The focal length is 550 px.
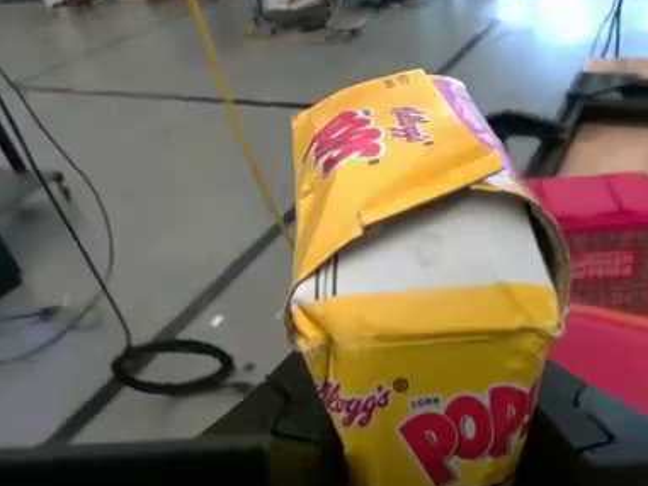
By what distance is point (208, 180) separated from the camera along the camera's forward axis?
2.442 m

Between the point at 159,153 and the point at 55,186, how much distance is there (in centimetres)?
49.1

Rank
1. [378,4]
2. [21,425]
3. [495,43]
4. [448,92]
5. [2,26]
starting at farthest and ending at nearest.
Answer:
1. [2,26]
2. [378,4]
3. [495,43]
4. [21,425]
5. [448,92]

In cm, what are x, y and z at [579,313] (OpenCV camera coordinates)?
(11.5, 3.2, 24.2)

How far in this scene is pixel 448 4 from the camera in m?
4.049

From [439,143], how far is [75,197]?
2722 mm

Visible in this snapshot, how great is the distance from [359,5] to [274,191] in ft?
8.945

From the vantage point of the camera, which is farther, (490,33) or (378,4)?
(378,4)

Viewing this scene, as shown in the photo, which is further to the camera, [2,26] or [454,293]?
[2,26]

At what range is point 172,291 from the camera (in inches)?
72.03

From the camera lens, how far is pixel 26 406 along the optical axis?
1522 millimetres

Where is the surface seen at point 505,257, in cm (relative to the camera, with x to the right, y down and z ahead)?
(2.1, 0.2, 6.1)

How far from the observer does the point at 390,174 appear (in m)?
0.067

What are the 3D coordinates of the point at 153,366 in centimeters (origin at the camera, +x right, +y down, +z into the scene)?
(-45.4, 33.1, 151.0)

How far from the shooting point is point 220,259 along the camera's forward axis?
1922mm

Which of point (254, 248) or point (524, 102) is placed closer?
point (254, 248)

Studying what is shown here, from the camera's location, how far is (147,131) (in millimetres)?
3057

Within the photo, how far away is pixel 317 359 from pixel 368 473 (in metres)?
0.016

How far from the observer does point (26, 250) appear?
2.232m

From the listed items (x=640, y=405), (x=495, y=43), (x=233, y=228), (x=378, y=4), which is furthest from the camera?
(x=378, y=4)

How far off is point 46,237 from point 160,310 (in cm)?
84.5

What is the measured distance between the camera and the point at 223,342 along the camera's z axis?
1.576 metres

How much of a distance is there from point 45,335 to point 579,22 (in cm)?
325.9
